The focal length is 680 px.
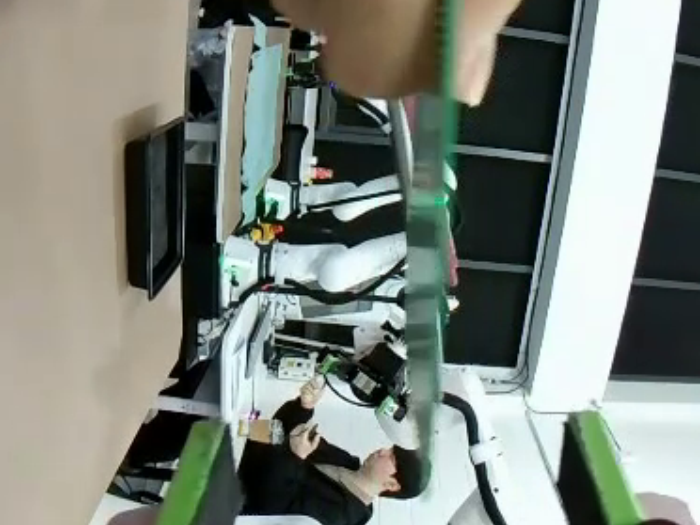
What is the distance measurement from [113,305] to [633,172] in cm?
457.8

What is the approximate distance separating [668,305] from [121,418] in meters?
5.340

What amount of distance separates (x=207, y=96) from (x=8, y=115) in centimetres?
156.1

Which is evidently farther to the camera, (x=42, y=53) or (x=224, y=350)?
(x=224, y=350)

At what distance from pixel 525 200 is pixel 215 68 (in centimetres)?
352.3

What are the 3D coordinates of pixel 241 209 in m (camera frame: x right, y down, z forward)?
(-0.341, -0.164, 2.120)

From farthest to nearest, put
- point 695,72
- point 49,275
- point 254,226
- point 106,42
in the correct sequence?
point 695,72, point 254,226, point 106,42, point 49,275

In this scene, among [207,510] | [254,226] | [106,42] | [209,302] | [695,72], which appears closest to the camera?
[207,510]

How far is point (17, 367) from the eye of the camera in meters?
0.477

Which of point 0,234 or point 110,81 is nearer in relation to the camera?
point 0,234

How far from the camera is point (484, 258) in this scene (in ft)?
16.868

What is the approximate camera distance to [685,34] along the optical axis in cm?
445.8

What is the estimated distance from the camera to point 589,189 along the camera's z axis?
464.1cm

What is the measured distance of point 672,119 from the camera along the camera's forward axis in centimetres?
469.5

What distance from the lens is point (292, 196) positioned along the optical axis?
2.895m

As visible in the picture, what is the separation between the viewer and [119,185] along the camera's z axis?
67.4 centimetres

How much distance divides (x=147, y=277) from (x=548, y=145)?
4475 millimetres

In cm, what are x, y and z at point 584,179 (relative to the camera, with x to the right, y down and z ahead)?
(165.8, -58.8, 461.6)

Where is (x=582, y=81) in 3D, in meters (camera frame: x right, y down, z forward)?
(1.597, -1.253, 4.413)

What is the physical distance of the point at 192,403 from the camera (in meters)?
2.095

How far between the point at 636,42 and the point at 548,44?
0.635 metres

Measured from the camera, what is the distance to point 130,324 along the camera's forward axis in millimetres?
752
